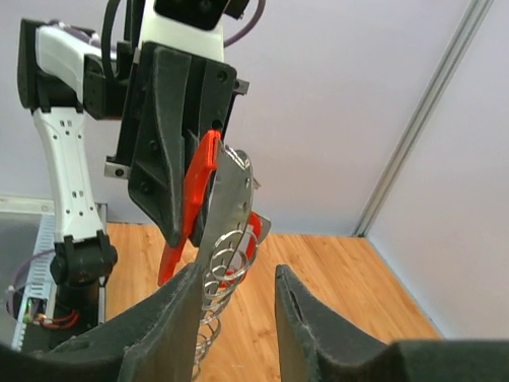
Tell me the sideways offset of the red clip at pixel 204,159 relative to the end effector. Answer in cm. Roughly is fine. Just the number. Use signs: + is right. Answer: -2
How far is the red clip at pixel 204,159 beyond where the jaws currently end, along the gripper axis? Answer in cm. Roughly is fine. Just the number. Answer: 8
